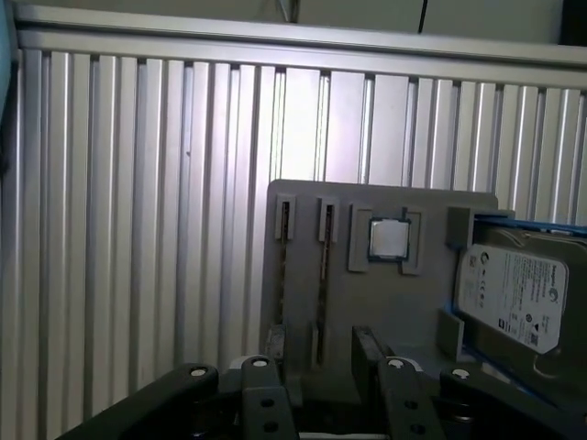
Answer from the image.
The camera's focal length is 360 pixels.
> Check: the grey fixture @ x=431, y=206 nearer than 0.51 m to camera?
yes
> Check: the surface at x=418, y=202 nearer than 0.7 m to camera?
yes
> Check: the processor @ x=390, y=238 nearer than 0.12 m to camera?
no
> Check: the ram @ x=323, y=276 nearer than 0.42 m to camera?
yes
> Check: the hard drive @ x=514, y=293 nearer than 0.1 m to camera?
no
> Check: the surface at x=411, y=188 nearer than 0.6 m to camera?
yes
